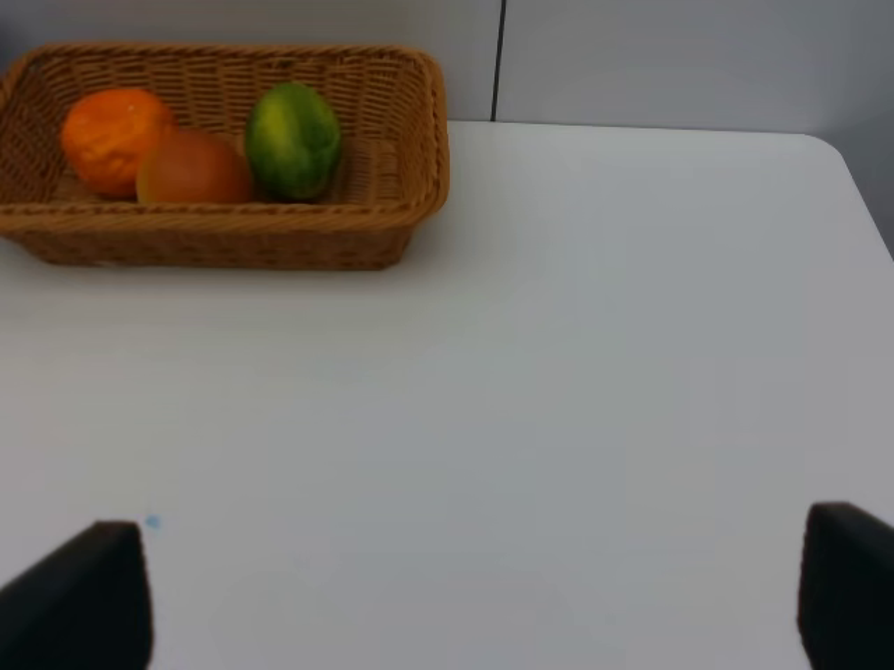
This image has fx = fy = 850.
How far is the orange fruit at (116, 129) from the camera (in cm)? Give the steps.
Physical span ≈ 7.0 cm
Edge pixels: (84, 183), (140, 90)
Span in the image = √((140 − 84)² + (183 − 90)²) = 109 px
Depth = focal length × physical span / span in the image = 850 × 7.0 / 109 = 54.6 cm
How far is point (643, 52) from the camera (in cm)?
61.1
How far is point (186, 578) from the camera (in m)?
0.399
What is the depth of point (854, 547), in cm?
10.1
